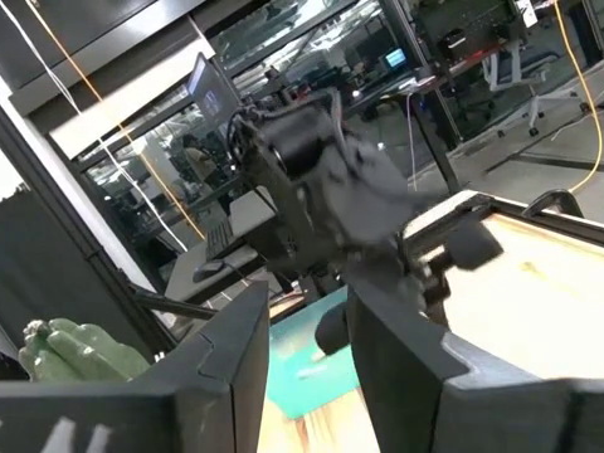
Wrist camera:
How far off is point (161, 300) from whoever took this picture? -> 79.8 centimetres
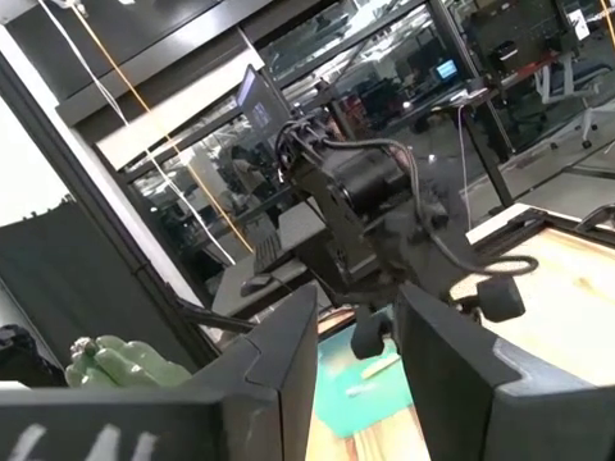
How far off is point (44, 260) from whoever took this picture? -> 309.7 centimetres
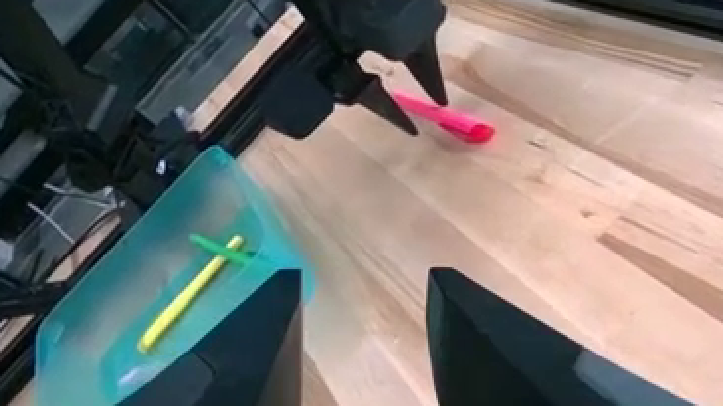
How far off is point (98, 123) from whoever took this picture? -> 60.9 centimetres
